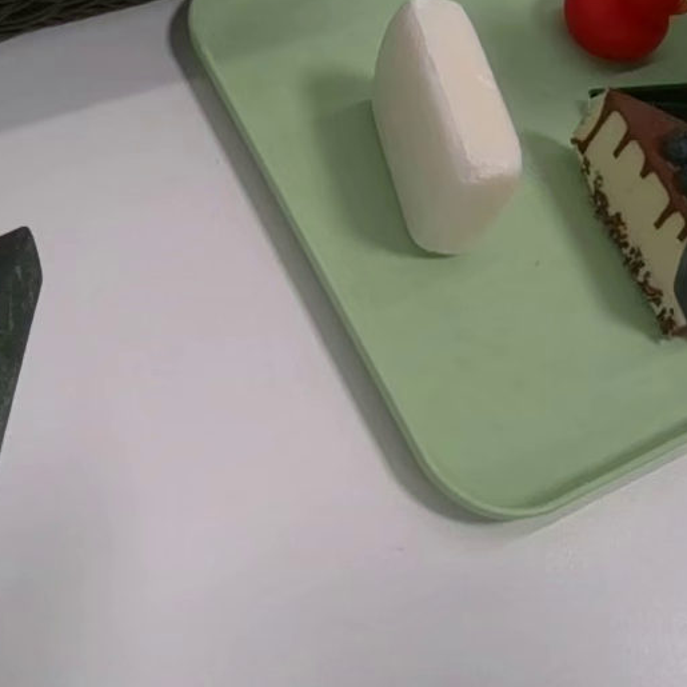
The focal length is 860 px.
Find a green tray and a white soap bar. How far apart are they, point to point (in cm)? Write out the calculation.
Green tray: at (547, 399), depth ≈ 31.6 cm
White soap bar: at (440, 112), depth ≈ 30.3 cm
Offset in the image plane ≈ 11.1 cm
Depth offset = 31.6 - 30.3 = 1.3 cm
Distance = √(offset in the image plane² + depth offset²) = √(11.1² + 1.3²) = 11.2 cm
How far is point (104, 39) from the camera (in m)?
0.379
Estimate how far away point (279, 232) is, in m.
0.341
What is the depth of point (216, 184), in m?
0.348
